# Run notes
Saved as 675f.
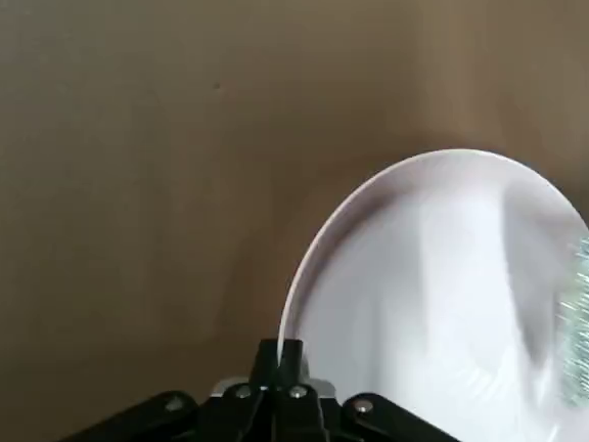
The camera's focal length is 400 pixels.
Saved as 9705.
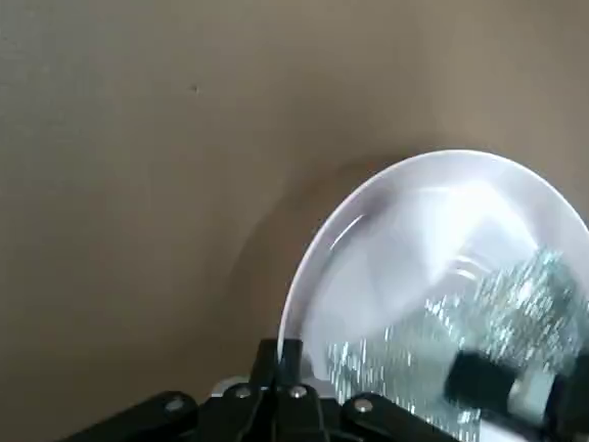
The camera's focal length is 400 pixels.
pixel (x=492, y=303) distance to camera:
18.3 centimeters.
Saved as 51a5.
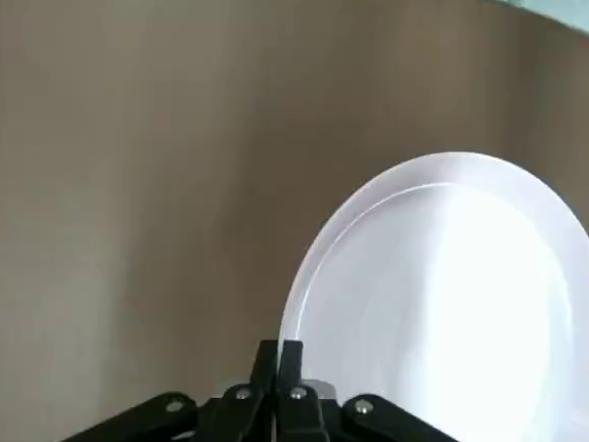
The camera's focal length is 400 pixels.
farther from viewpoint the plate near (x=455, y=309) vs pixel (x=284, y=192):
Pixel (x=284, y=192).
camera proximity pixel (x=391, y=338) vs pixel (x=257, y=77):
Pixel (x=391, y=338).
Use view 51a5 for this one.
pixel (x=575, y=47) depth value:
50.1 centimeters.
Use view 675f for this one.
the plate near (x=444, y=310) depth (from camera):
18.2 centimeters.
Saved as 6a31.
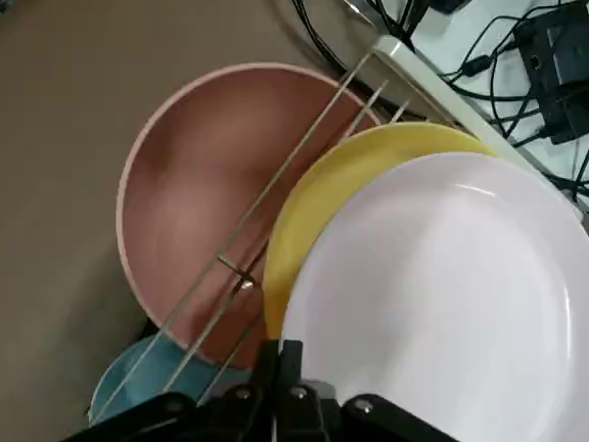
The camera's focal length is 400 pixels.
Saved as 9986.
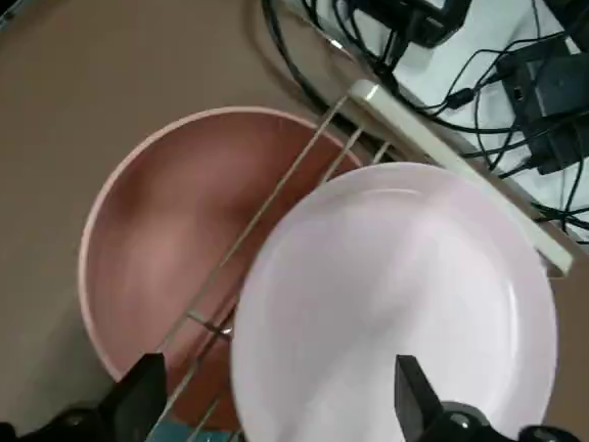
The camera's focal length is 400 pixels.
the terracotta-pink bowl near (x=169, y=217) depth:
30.9 centimeters.
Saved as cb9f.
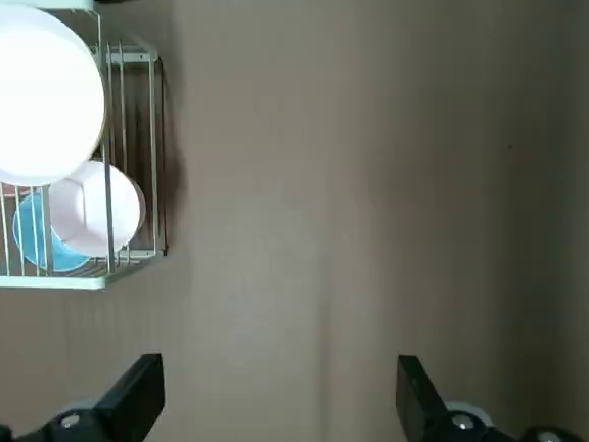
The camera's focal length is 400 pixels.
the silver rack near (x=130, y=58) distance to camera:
60.1 centimeters.
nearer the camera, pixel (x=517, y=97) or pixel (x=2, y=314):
Pixel (x=517, y=97).
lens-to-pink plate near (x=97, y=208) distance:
54.0 centimeters.
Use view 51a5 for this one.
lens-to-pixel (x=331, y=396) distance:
16.4 centimeters.
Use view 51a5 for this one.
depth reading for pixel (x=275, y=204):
40.4 centimeters.
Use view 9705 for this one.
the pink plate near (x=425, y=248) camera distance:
17.6 centimeters.
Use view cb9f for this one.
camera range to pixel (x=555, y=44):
55.8 centimeters.
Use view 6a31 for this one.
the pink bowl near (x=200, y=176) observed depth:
33.0 centimeters.
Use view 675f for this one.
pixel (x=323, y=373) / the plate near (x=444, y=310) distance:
6.6 centimeters.
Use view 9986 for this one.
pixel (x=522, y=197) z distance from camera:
47.5 centimeters.
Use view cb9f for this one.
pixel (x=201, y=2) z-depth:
59.1 centimeters.
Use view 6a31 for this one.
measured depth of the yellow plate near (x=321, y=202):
21.7 centimeters.
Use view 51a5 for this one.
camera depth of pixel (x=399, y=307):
18.2 centimeters.
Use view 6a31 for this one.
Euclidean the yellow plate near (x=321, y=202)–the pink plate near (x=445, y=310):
8.6 centimeters.
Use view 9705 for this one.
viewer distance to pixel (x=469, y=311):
18.0 centimeters.
